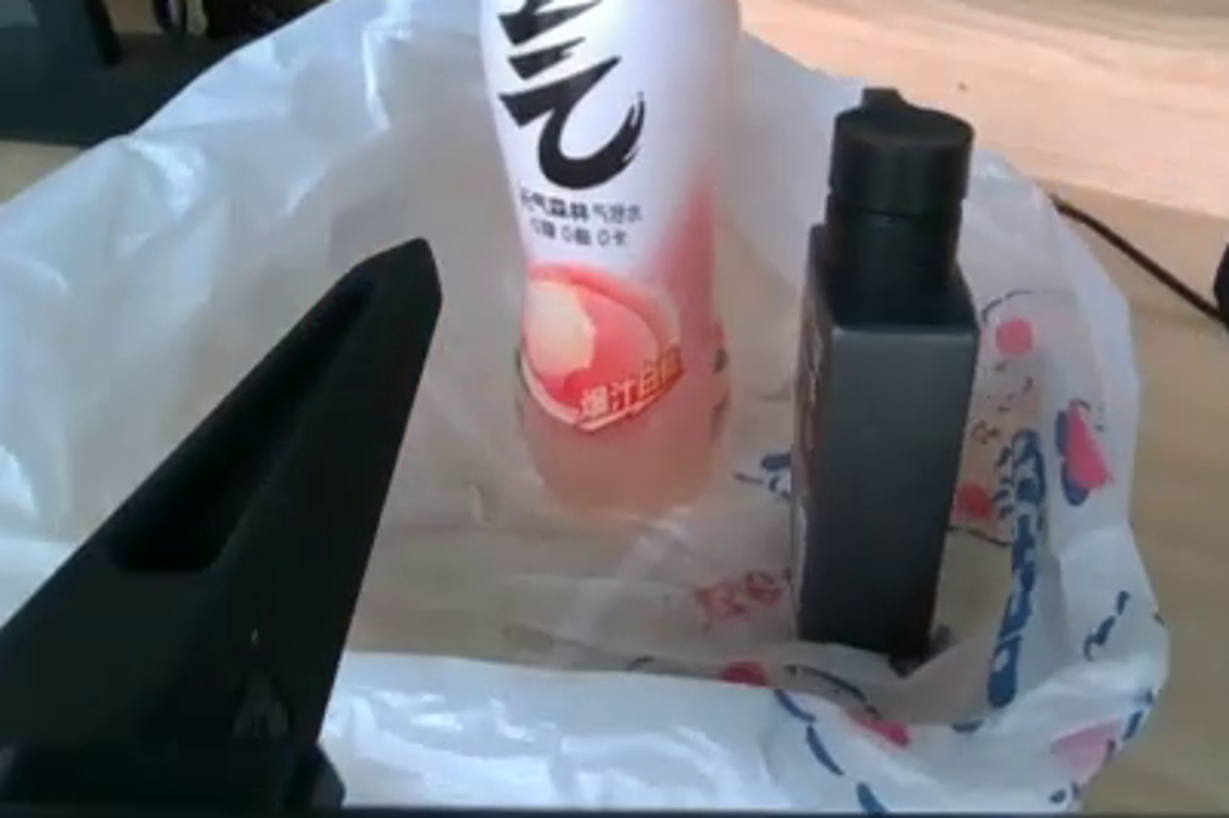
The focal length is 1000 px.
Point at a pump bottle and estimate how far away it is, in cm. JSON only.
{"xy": [881, 399], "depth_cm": 23.5}
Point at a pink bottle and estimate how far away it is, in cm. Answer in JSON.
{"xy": [605, 188], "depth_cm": 26.0}
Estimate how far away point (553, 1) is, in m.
0.239
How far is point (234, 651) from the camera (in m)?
0.072
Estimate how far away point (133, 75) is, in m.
0.624
